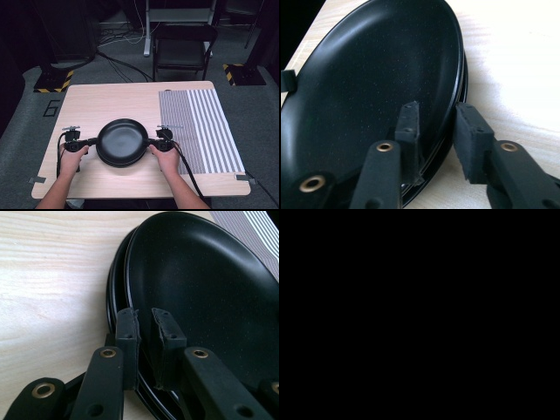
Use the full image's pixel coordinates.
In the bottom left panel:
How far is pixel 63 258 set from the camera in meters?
0.160

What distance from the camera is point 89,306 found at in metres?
0.155

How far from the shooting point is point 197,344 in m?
0.177

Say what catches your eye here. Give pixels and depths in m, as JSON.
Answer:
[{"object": "top plate", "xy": [214, 294], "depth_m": 0.210}]

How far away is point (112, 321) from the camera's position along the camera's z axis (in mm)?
121

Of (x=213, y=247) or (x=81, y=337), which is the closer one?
(x=81, y=337)

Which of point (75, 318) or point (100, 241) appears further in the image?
point (100, 241)

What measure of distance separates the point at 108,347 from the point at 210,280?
0.566 ft

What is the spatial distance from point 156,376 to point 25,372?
0.084 m

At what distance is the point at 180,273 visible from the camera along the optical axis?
196mm

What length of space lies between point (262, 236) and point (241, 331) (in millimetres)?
363

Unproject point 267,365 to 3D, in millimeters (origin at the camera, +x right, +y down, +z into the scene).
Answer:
(126, 50, 194)

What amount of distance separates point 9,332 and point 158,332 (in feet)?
0.326

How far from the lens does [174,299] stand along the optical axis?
184 mm

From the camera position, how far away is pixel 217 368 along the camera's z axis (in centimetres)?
6.6

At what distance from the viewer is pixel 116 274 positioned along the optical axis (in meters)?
0.135

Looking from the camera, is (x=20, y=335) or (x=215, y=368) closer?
(x=215, y=368)

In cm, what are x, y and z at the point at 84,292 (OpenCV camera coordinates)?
(-4.6, -2.0, 15.8)
